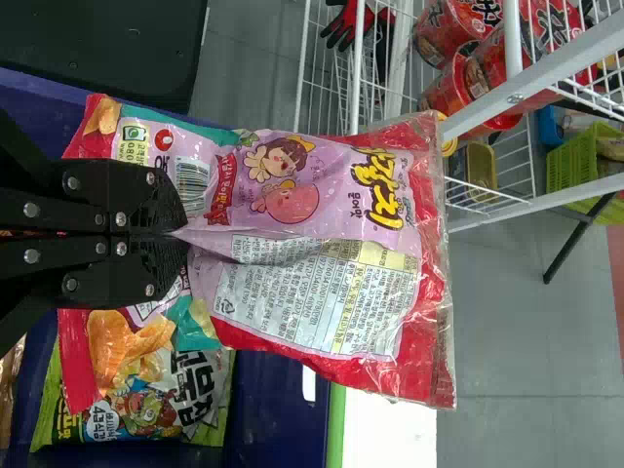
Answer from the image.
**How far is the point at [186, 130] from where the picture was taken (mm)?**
192

